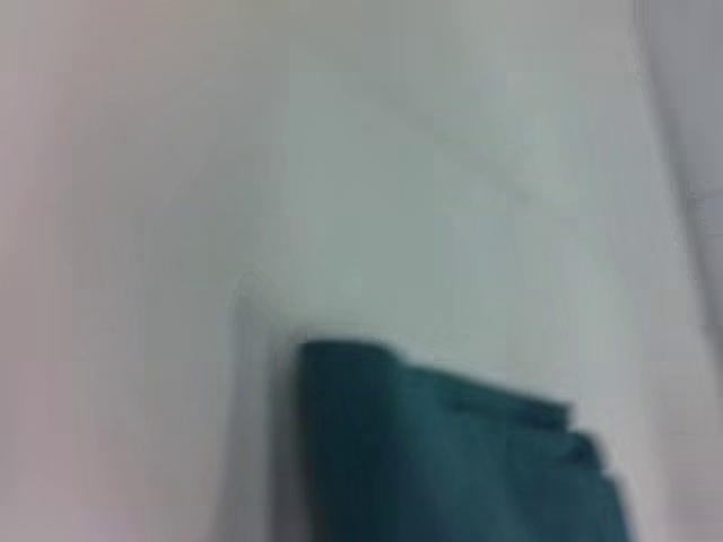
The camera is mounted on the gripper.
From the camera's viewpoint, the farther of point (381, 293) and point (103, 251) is point (381, 293).
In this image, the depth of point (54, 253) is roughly 22.5 centimetres.
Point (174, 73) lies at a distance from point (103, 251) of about 9.2 centimetres.
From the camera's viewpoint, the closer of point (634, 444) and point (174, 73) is point (174, 73).
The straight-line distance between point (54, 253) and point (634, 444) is 45.0 centimetres.
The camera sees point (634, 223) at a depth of 69.9 centimetres.
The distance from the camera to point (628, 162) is 74.8 centimetres.
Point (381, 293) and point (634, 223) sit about 44.7 centimetres from each other.
